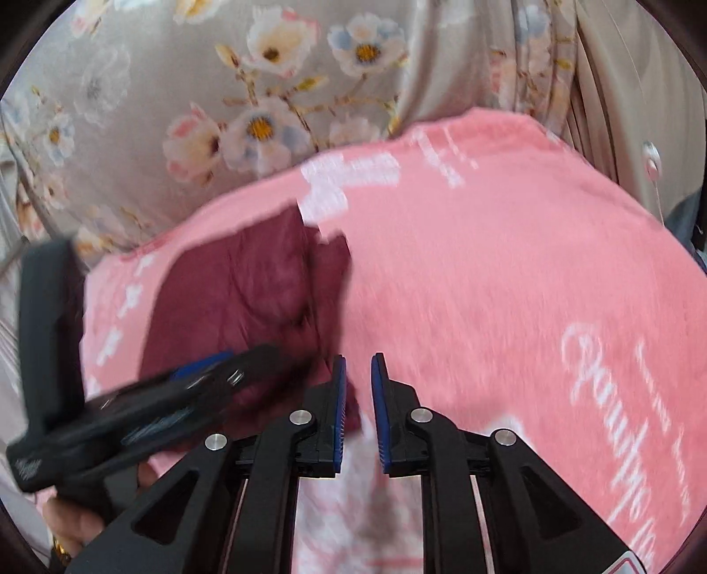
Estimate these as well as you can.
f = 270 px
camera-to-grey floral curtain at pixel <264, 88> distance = 450 mm
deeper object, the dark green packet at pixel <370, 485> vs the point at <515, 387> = no dark green packet in this image
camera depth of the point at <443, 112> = 530 mm
